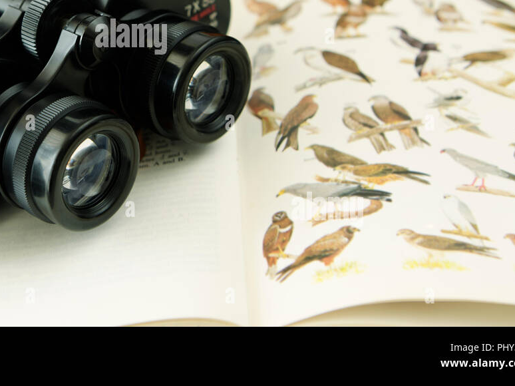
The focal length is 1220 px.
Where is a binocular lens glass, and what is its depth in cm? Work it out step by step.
Pixel: (90, 170)
Edge pixels: (73, 207), (106, 135)
Size in pixels = sqrt((106 - 73)**2 + (207 - 135)**2) = 79 px
Actual size ~ 2.4 cm
Distance from the camera = focal length * actual size / size in pixels = 1220 * 2.4 / 79 = 37.1 cm
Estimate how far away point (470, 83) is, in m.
0.423
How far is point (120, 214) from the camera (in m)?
0.378
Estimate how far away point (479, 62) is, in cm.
43.5
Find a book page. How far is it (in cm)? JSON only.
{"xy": [34, 261], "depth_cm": 36.5}
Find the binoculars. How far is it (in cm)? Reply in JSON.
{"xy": [3, 88], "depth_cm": 36.7}
